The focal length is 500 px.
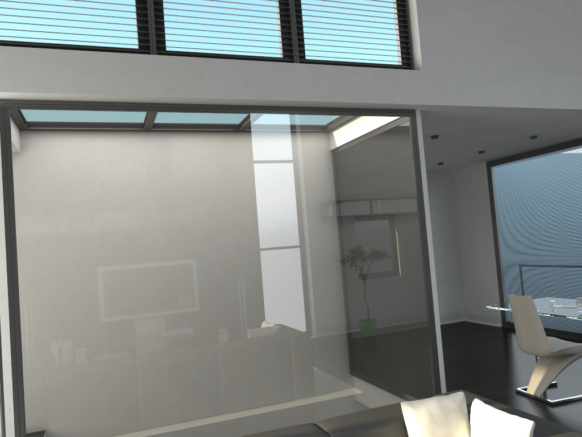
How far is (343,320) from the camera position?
4080 mm

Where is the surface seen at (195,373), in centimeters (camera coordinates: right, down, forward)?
(-69, 112, 364)

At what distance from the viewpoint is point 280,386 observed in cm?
385

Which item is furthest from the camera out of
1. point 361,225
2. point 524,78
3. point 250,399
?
point 524,78

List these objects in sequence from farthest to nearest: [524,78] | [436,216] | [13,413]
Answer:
[436,216] → [524,78] → [13,413]

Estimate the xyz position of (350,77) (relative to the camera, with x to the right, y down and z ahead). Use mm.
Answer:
(482, -1142, 4093)

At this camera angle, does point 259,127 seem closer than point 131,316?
No

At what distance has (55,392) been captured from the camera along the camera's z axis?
332 centimetres

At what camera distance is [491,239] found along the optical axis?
828 cm

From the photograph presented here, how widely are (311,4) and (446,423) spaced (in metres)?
3.27

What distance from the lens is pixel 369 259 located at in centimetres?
421

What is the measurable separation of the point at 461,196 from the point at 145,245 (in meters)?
6.72

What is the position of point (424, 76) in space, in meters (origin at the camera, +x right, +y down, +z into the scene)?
(1.16, -1.22, 4.35)

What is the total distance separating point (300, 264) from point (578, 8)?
3.90 m

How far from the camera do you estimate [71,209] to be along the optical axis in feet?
11.3

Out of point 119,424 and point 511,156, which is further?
point 511,156

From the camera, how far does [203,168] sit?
3771 mm

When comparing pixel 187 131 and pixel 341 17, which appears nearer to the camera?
pixel 187 131

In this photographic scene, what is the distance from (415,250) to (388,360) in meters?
0.96

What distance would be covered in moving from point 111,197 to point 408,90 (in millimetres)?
2552

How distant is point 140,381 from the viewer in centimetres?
350

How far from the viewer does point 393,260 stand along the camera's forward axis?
4282mm

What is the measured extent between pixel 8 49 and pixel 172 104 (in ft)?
3.56
